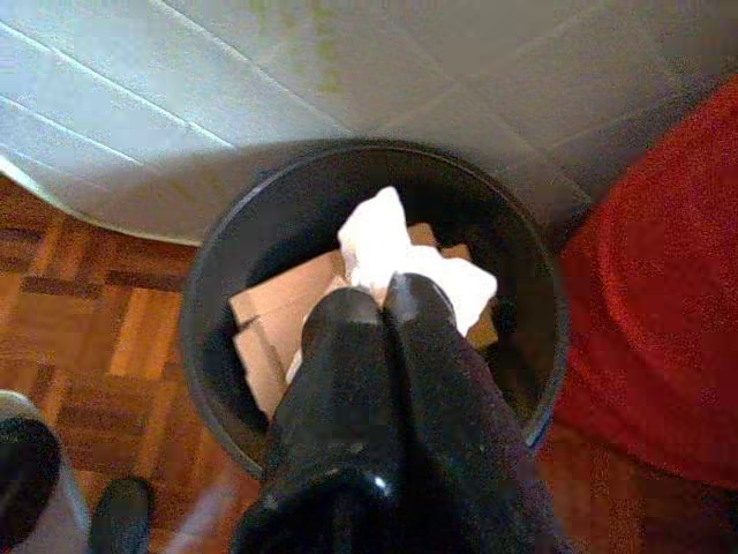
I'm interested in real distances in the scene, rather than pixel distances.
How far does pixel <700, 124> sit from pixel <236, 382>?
About 36.7cm
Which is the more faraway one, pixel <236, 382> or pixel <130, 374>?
Pixel <130, 374>
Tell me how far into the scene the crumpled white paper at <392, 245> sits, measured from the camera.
About 11.2cm
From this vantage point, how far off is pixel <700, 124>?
About 23.6cm
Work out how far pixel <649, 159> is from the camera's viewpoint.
About 27.8cm
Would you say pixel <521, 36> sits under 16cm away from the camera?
No
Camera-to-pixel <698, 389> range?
About 35.1cm
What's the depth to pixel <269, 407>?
About 39.6cm
